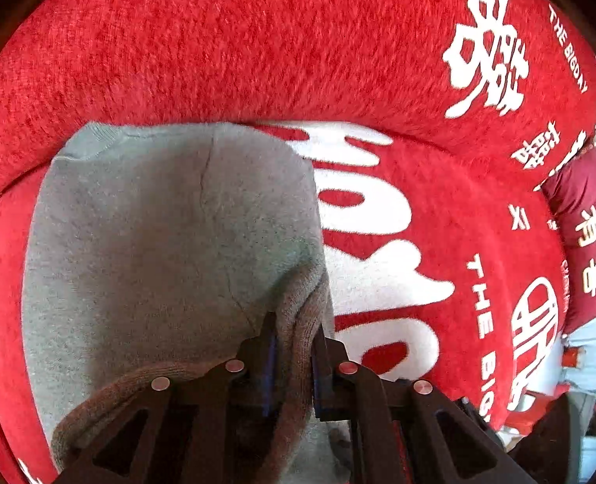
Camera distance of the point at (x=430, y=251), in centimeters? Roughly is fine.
22cm.
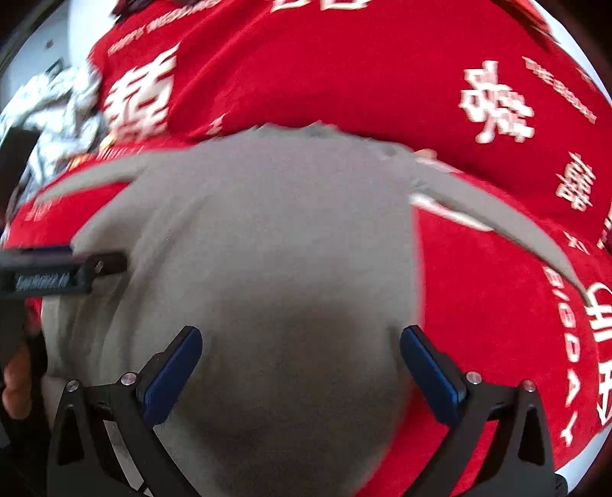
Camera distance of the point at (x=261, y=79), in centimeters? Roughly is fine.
37cm.
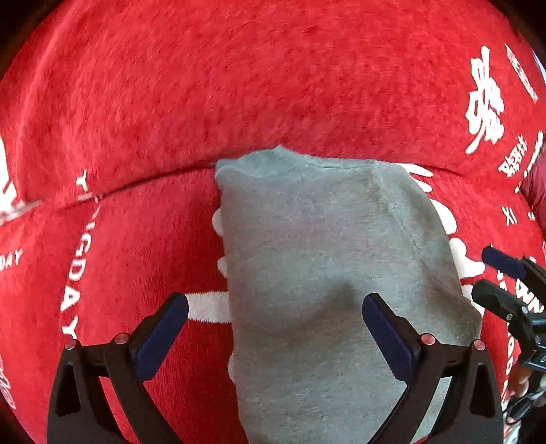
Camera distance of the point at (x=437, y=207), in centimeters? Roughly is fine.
27cm.
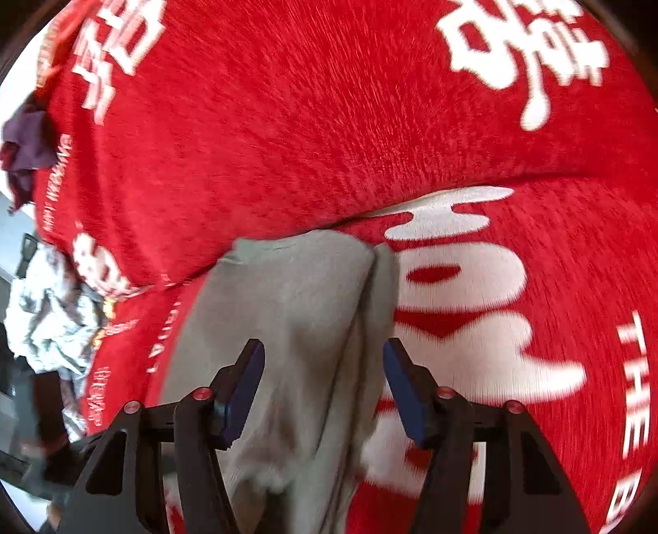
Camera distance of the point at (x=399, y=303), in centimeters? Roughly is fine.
19cm.
